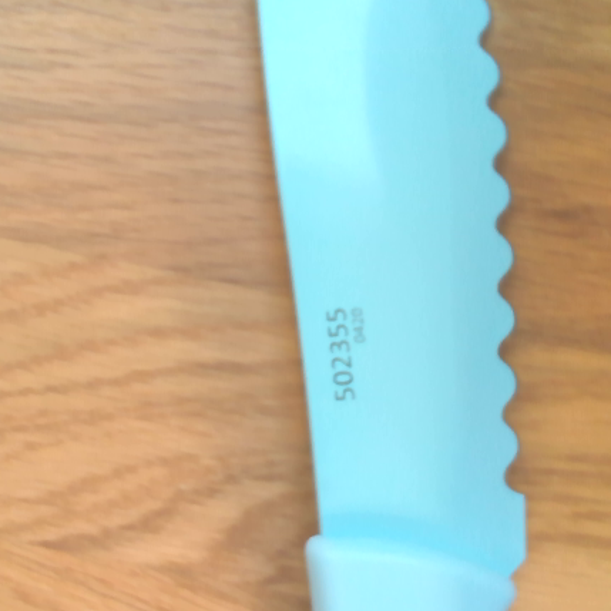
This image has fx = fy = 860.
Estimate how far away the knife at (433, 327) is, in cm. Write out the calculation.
Actual span ≈ 3.7 cm
Endpoints: (300, 339), (513, 320)
Span in the image = √((513 - 300)² + (339 - 320)²) = 214 px
Depth = focal length · actual span / span in the image = 860 · 3.7 / 214 = 14.9 cm
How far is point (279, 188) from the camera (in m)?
0.152
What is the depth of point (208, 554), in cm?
15.6
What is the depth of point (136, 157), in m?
0.155
